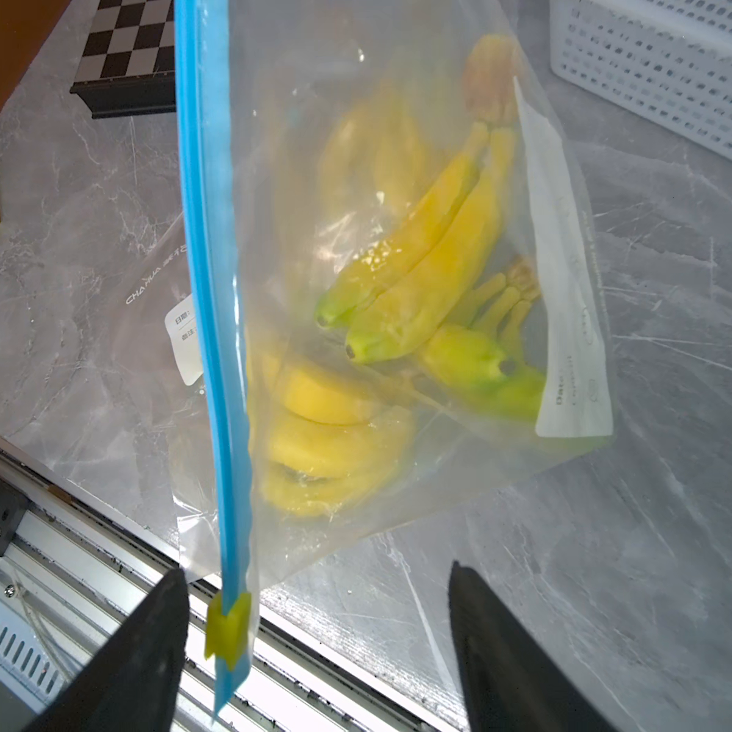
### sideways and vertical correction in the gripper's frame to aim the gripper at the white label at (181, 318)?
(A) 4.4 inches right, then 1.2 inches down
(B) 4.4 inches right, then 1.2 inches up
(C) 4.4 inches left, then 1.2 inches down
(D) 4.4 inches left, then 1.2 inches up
C

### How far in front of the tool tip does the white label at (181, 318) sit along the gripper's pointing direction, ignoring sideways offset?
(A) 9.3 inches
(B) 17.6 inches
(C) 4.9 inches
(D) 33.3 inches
A

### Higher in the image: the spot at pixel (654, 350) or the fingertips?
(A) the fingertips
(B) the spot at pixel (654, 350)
B

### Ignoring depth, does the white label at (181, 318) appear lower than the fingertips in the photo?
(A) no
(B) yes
A

